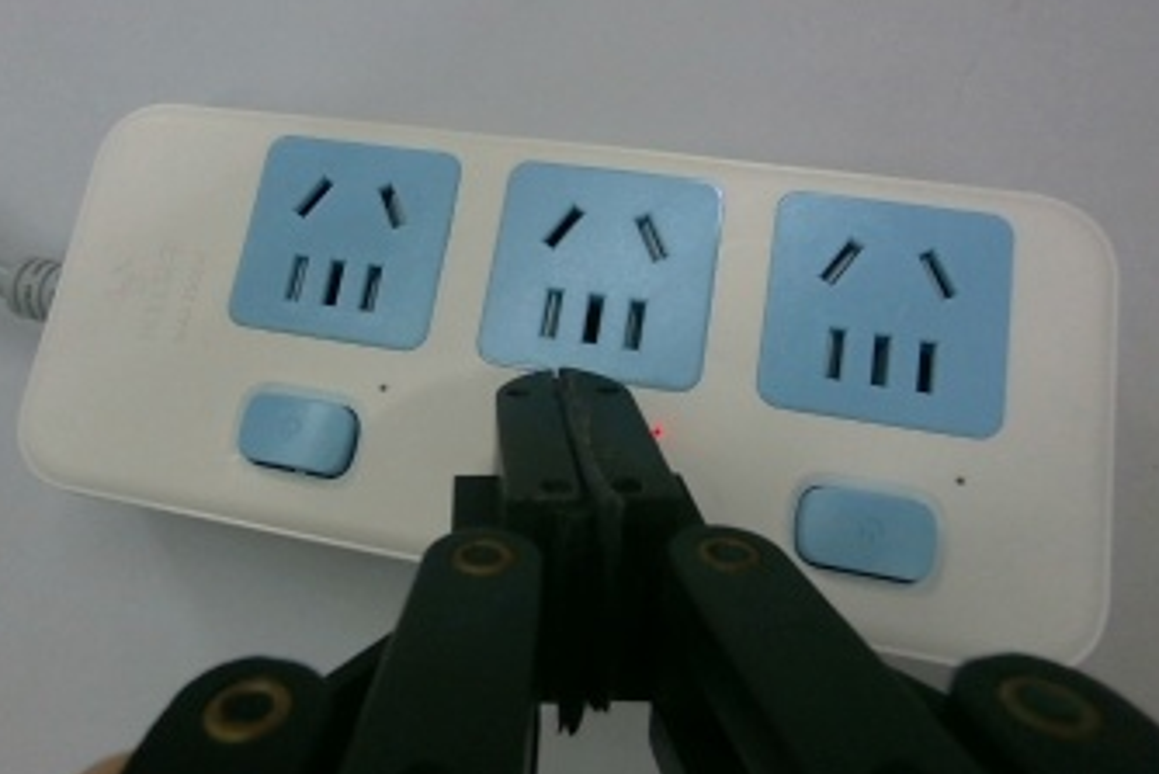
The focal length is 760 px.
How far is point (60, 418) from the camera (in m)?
0.12
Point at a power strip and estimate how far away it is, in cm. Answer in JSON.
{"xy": [331, 268], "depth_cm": 12.3}
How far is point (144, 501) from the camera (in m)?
0.12
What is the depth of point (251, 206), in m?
0.13
